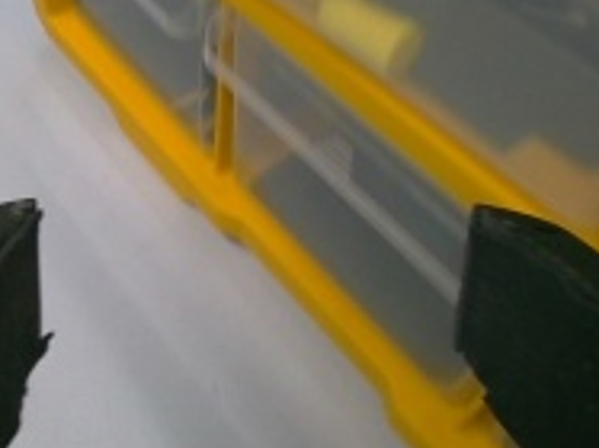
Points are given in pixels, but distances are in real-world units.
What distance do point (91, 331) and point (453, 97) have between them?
0.524 feet

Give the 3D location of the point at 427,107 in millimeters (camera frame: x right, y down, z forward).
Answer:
(28, -26, 160)

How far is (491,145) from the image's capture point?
0.152 metres

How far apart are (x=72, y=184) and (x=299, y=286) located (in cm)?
11.0

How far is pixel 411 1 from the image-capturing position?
151 millimetres

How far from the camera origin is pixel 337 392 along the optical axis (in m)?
0.249

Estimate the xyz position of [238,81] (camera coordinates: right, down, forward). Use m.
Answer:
(-0.019, -0.043, 0.209)

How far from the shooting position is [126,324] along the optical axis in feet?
0.830

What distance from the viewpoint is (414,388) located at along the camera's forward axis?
228mm

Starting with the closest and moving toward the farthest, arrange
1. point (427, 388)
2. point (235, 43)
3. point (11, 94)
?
point (235, 43)
point (427, 388)
point (11, 94)

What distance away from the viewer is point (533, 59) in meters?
0.136

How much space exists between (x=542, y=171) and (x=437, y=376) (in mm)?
98

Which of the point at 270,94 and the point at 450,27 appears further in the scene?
the point at 270,94

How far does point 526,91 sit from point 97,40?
0.211 meters

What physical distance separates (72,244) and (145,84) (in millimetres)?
72

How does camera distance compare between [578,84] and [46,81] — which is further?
[46,81]

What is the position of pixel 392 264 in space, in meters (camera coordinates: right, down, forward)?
(0.026, 0.011, 0.208)

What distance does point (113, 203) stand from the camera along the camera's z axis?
282 millimetres

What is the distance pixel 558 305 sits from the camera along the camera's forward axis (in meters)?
0.085

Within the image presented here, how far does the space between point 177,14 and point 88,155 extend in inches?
4.15

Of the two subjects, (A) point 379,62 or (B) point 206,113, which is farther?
(B) point 206,113

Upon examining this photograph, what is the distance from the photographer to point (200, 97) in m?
0.247

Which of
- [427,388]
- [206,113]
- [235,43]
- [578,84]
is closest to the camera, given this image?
[578,84]
